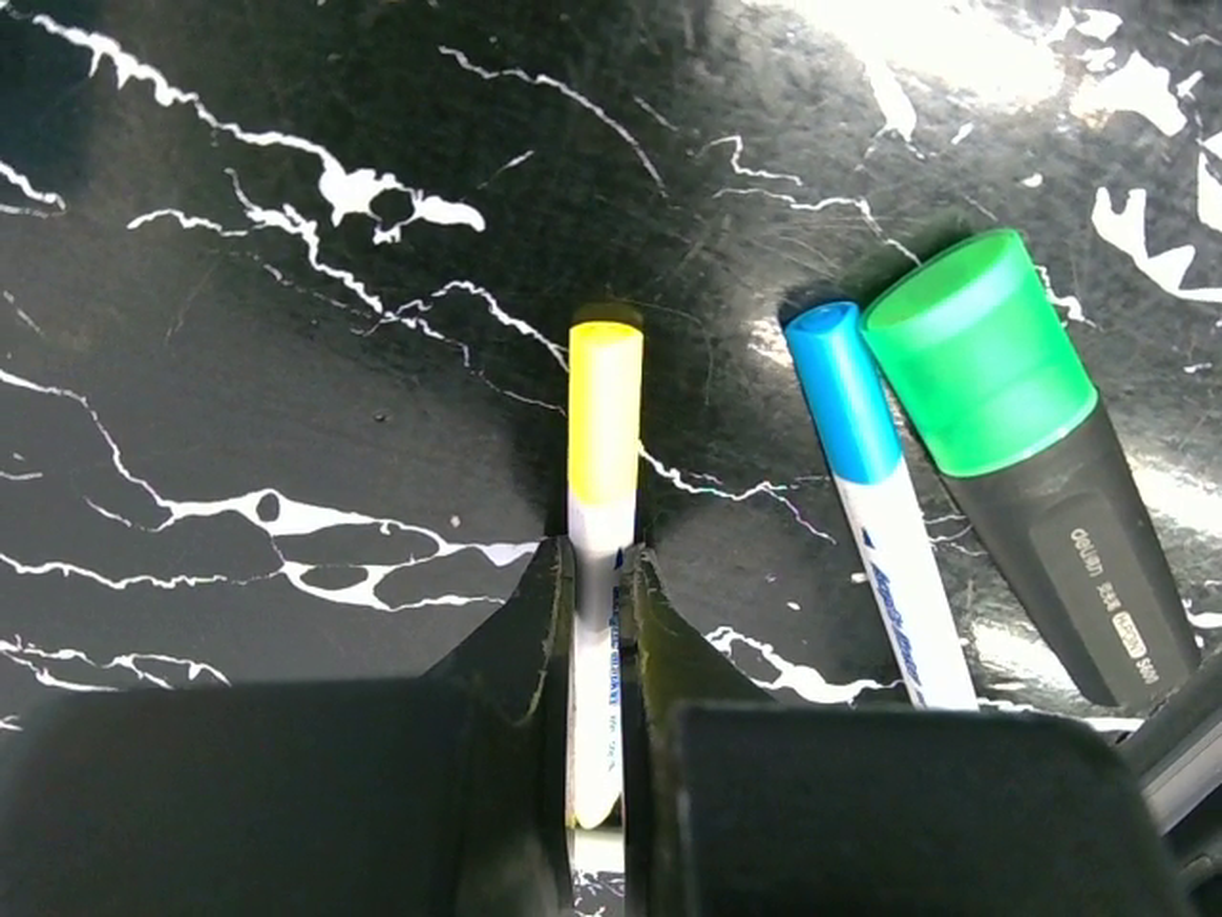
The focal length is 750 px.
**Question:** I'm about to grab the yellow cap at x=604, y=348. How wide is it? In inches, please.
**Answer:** 0.5 inches

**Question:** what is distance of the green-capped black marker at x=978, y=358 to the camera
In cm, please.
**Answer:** 11.2 centimeters

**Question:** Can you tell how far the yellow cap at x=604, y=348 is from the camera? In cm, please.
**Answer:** 12.0 centimeters

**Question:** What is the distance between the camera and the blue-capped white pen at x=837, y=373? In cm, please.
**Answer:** 12.1 centimeters

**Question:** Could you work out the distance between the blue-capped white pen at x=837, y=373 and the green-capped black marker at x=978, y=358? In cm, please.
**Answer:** 2.1 centimeters

